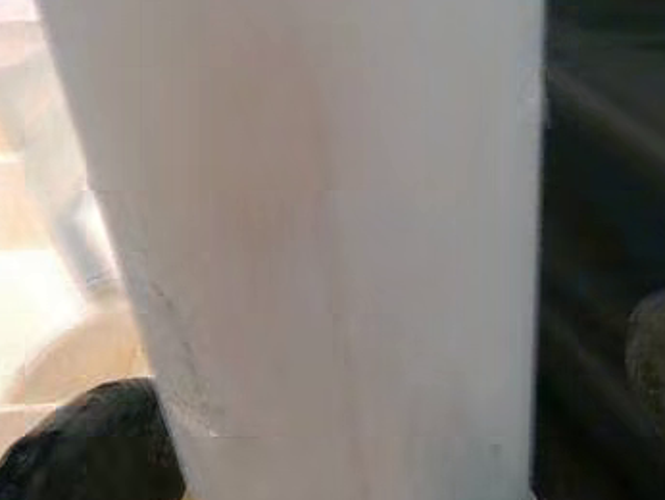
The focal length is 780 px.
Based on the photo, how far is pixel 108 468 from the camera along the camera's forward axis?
75 millimetres

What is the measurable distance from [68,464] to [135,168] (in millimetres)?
29

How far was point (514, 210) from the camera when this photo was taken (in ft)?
0.202

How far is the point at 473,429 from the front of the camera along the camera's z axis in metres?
0.069

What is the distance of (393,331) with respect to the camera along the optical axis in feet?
0.200

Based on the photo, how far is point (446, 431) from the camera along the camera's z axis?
68mm

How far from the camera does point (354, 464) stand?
68mm

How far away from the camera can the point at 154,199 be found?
2.35 inches

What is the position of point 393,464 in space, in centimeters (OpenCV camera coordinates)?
(0.5, 1.9, 6.8)

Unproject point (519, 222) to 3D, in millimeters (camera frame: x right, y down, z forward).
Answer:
(15, -2, 64)

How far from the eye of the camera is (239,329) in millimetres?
61

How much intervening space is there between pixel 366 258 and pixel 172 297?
0.017 metres

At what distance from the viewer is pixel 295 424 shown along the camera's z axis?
0.065 m

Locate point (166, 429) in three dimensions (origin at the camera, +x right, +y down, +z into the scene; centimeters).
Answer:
(-1.8, 1.9, 8.4)

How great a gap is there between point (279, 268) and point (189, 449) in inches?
1.11
